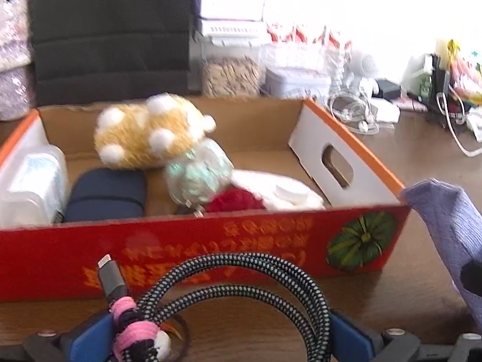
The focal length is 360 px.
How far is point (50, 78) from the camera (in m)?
0.495
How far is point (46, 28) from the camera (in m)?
0.446
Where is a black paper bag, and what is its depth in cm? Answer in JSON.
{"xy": [111, 4], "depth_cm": 44.4}
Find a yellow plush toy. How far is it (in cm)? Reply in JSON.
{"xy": [149, 132], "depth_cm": 28.9}
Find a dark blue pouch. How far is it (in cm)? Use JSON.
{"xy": [106, 199], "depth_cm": 28.5}
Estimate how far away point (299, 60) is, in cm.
60.0
